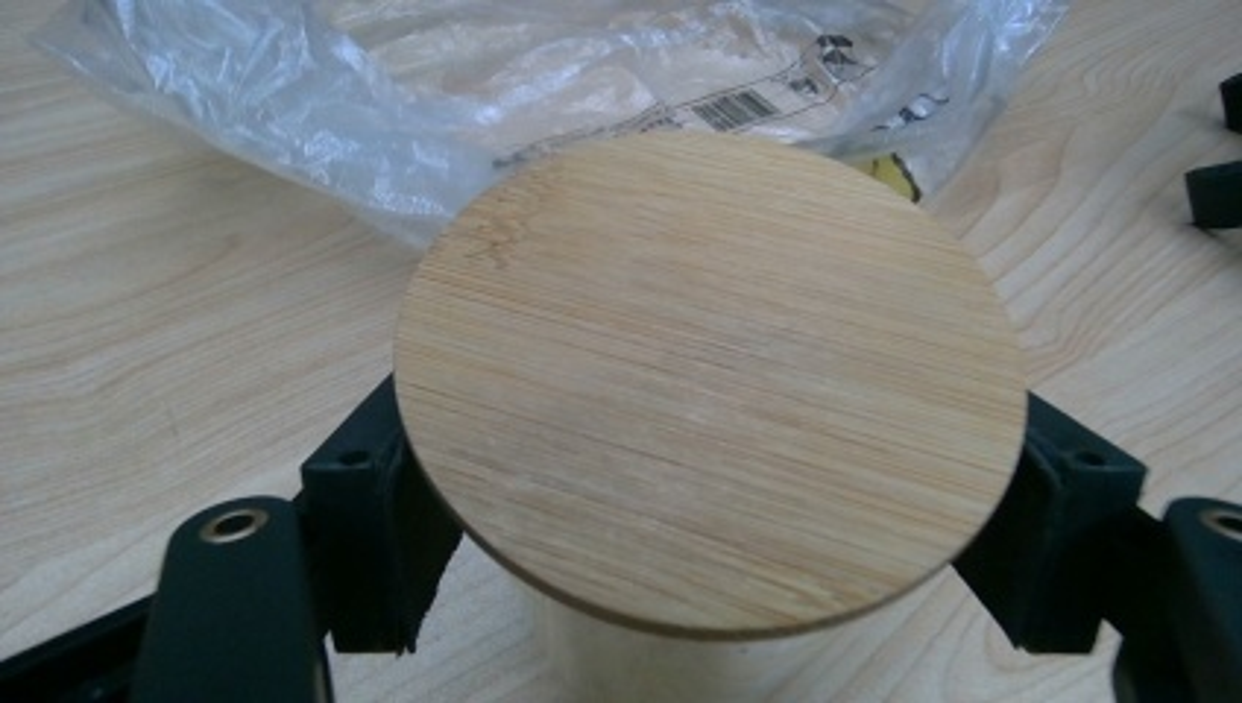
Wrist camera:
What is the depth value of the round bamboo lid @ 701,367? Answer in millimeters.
The round bamboo lid @ 701,367 sits about 69 mm away.
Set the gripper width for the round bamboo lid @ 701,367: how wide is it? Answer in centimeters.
Roughly 6.8 cm.
